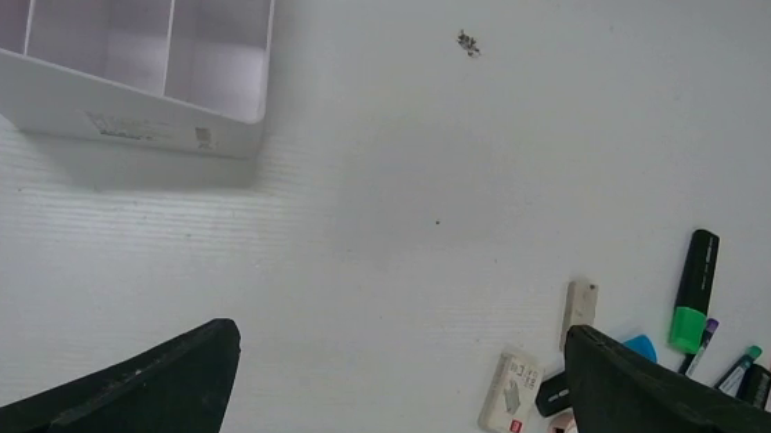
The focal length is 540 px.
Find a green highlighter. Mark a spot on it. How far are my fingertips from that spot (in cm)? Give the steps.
Where the fingertips would meet: at (398, 333), depth ≈ 14.9 cm
Green highlighter: at (695, 287), depth ≈ 43.8 cm
Forward = object depth - fingertip depth = 43.8 - 14.9 = 28.9 cm
Right of the fingertips ≈ 23.2 cm
Down from the fingertips ≈ -0.4 cm
Total distance = √(forward² + right² + down²) = √(28.9² + 23.2² + (-0.4)²) = 37.1 cm
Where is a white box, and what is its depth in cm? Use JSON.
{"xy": [129, 38], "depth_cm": 33.8}
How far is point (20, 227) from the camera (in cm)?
31.0
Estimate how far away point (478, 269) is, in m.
0.395
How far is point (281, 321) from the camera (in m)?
0.349
